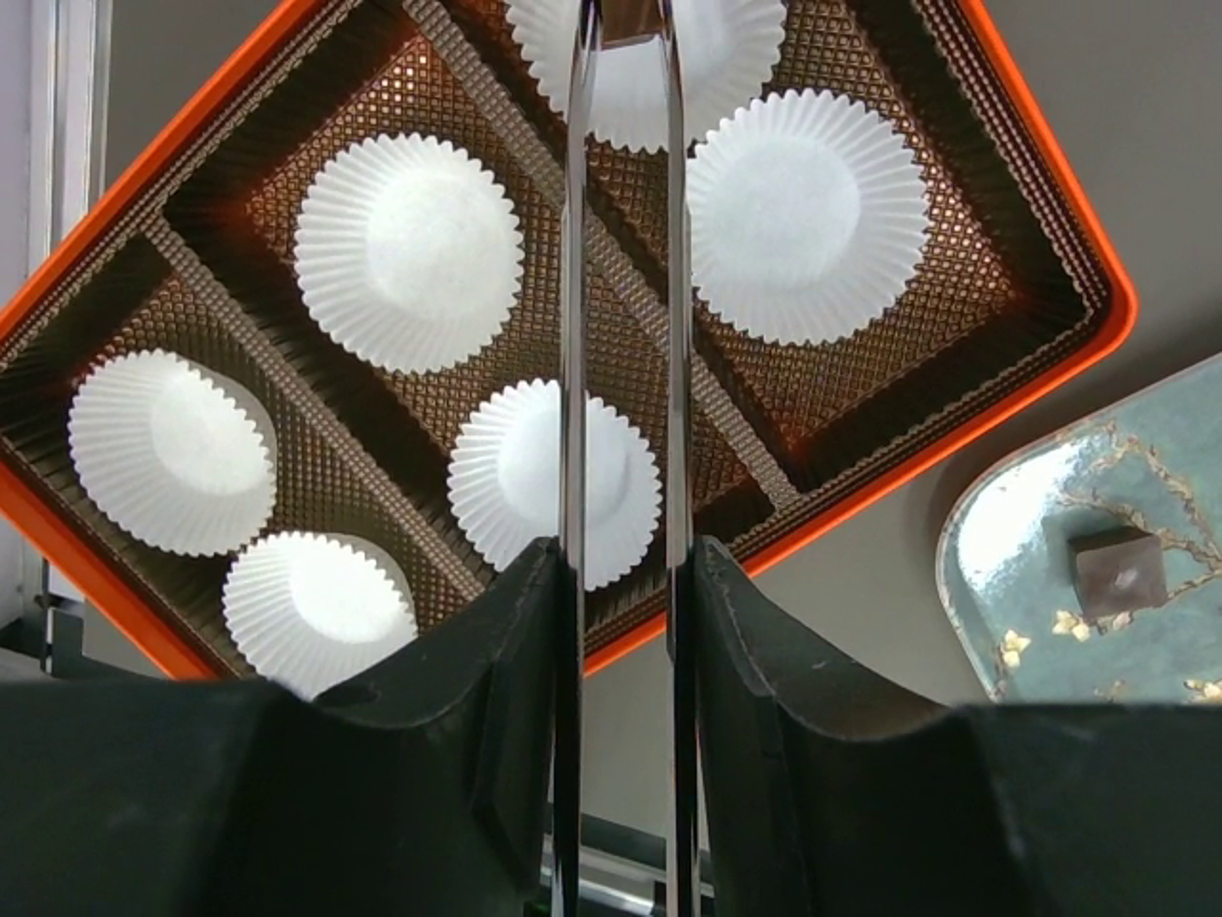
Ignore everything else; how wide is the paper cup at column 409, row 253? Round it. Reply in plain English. The paper cup at column 409, row 253 is roughly 7cm across.
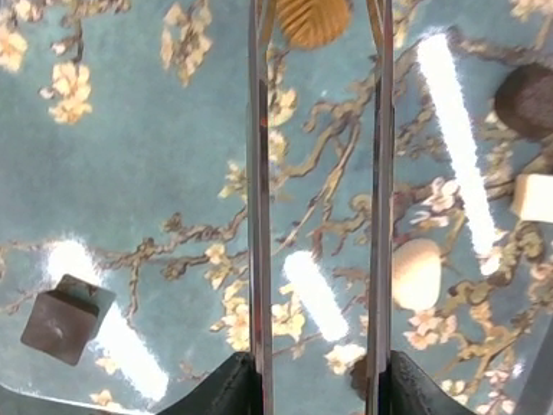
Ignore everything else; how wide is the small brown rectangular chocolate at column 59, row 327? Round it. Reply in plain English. The small brown rectangular chocolate at column 59, row 327 is roughly 3cm across.
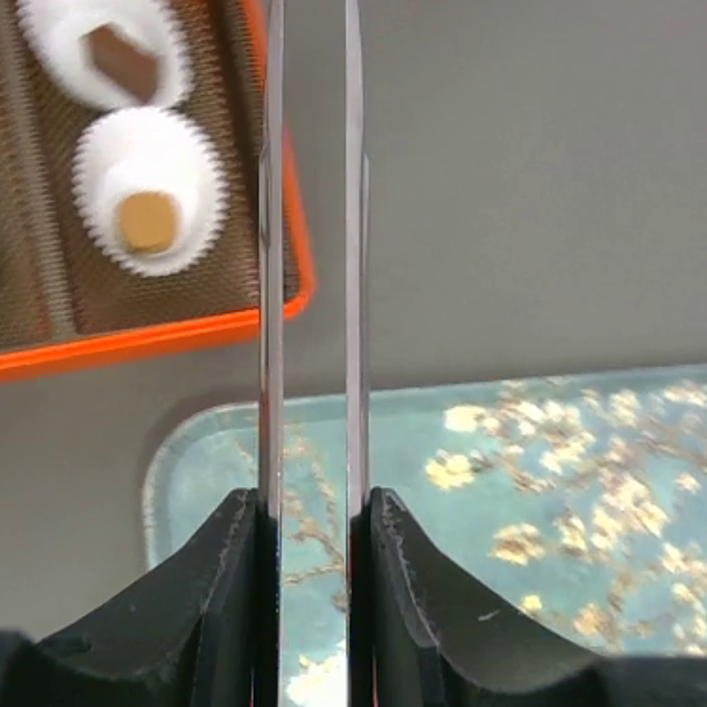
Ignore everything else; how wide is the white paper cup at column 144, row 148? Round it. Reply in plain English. The white paper cup at column 144, row 148 is roughly 7cm across.
